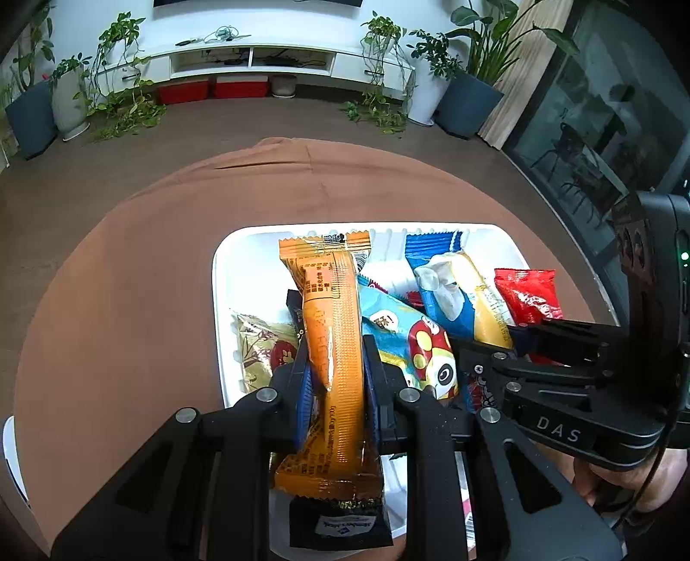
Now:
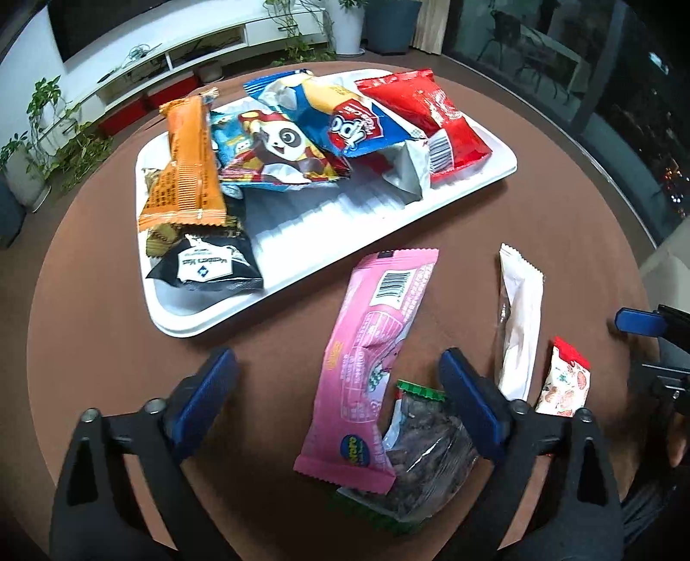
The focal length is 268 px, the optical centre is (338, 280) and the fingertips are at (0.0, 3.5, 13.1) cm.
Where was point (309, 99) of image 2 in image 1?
[476, 327]
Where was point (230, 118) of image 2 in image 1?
[394, 326]
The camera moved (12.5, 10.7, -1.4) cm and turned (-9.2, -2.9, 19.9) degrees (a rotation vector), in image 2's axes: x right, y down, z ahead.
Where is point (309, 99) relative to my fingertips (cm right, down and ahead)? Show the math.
Same point in image 1: (476, 327)
Lens distortion: too large to triangulate
Depth by eye ≈ 16.6 cm
Right of the camera ≈ -2.2 cm
Down from the camera ≈ -13.6 cm
From the fingertips = (right, down, depth) − fingertips = (-2.2, -13.6, 16.6) − (0.0, 3.5, 13.1) = (-2.2, -17.1, 3.5) cm
Between the fingers? no
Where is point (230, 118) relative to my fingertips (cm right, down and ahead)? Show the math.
Same point in image 1: (394, 326)
Lens distortion: too large to triangulate
Depth by eye ≈ 15.6 cm
Right of the camera ≈ -7.8 cm
Down from the camera ≈ -11.7 cm
From the fingertips = (right, down, depth) − fingertips = (-7.8, -11.7, 15.6) − (0.0, 3.5, 13.1) = (-7.8, -15.2, 2.5) cm
Between the fingers? no
